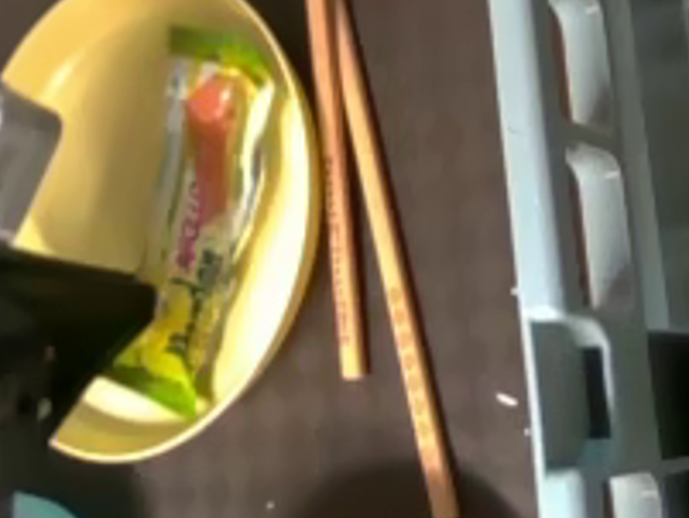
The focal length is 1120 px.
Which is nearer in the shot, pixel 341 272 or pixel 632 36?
pixel 632 36

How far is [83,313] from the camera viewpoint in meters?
0.367

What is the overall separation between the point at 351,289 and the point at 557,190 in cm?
14.2

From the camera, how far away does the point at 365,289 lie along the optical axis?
1.188 ft

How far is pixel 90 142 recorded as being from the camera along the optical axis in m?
0.443

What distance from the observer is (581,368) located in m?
0.231

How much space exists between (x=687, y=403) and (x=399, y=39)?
0.155m

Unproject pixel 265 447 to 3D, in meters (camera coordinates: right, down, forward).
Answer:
(-0.027, 0.064, 0.383)

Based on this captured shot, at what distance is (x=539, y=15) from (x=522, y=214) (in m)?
0.042

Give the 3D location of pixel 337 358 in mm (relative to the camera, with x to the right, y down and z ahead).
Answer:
(-3, 32, 367)

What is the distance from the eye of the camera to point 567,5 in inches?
9.72

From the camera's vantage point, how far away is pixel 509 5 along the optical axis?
23.3 cm

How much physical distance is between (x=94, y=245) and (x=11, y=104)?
0.141m

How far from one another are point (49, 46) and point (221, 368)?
158 millimetres

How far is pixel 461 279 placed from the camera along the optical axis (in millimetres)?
343

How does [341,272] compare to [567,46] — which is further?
[341,272]

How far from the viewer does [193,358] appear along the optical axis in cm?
39.4

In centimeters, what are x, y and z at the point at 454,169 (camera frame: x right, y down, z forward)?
(3.4, -2.8, 34.8)

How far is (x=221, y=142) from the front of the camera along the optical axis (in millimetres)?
397

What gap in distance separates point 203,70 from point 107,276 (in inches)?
3.36
